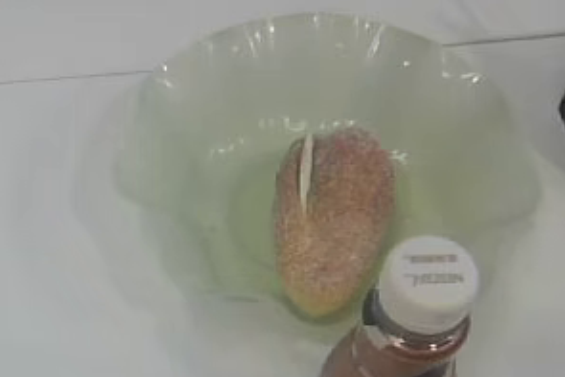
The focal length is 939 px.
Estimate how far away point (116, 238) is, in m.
0.532
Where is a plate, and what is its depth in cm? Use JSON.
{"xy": [455, 151], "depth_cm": 52.9}
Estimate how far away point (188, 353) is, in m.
0.488
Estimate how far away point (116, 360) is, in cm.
48.7
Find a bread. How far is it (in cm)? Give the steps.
Pixel: (330, 217)
Opposite edges: (334, 129), (334, 316)
Size in pixels = 316 − 129 = 187 px
True size ≈ 10.1 cm
Distance = focal length × true size / size in pixels = 939 × 10.1 / 187 = 50.7 cm
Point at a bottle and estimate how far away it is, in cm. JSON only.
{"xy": [395, 370], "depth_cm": 34.3}
